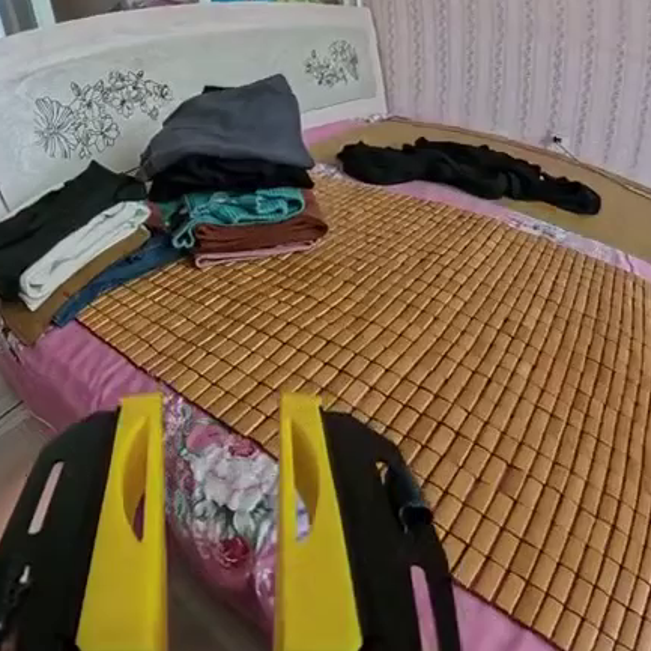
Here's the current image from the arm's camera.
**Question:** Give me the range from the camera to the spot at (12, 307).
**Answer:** 71 cm

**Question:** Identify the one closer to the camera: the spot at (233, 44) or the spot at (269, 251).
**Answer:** The spot at (269, 251)

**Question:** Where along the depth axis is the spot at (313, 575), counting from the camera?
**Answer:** 7 cm

